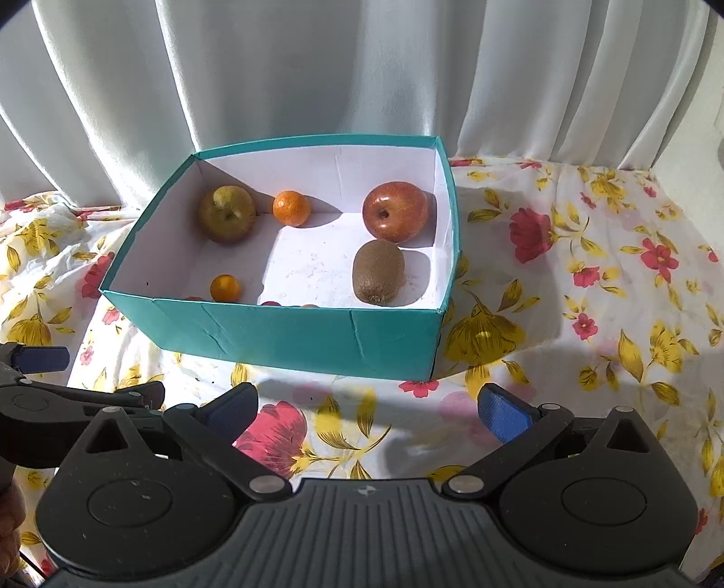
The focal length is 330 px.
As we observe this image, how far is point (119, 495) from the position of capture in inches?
1.64

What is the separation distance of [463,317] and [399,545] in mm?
275

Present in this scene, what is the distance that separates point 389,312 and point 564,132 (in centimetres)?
41.4

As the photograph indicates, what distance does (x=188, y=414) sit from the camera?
8.1 cm

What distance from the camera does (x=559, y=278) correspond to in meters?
0.315

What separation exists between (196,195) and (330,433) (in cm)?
30.8

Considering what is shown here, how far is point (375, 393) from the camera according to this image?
272 millimetres

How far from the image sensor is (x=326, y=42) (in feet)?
0.927

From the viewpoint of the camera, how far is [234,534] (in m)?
0.041

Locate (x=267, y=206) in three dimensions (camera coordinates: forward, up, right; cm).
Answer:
(39.7, 12.3, -12.3)

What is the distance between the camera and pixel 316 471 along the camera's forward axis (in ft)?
0.791

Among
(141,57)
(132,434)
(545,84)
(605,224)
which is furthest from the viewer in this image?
(605,224)

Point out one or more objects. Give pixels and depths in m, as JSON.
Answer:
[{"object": "teal box", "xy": [289, 334], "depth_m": 0.226}, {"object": "flowered tablecloth", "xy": [588, 253], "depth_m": 0.329}, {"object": "red apple", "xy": [395, 211], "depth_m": 0.317}, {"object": "kiwi", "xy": [378, 272], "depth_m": 0.300}, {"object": "yellow-green apple", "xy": [226, 214], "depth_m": 0.347}]

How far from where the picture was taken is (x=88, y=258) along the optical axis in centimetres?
37.5

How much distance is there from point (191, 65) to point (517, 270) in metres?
0.410

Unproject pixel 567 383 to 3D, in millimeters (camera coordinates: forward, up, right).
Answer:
(256, -70, 179)

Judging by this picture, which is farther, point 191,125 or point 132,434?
point 191,125

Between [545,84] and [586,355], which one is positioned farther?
[545,84]
